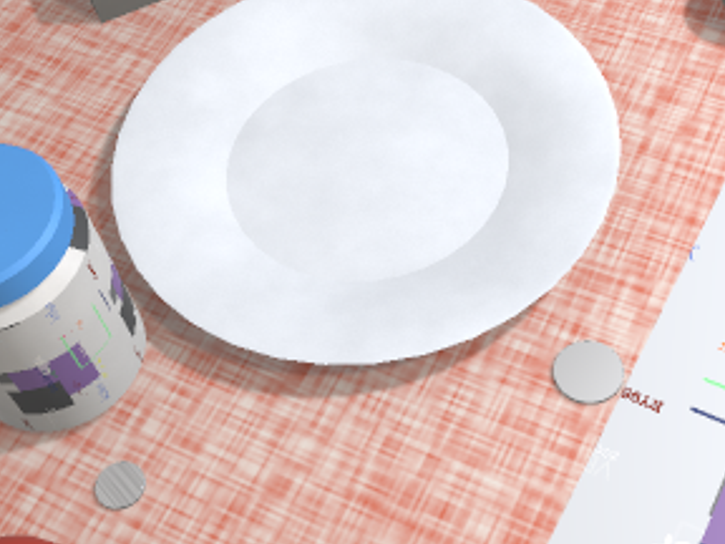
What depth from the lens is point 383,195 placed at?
0.48 metres

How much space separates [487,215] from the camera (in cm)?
46.9

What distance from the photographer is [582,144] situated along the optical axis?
1.542 feet

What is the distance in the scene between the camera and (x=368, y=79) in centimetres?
51.7

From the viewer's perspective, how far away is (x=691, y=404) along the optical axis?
41.7cm

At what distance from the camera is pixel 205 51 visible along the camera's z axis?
52.2 centimetres
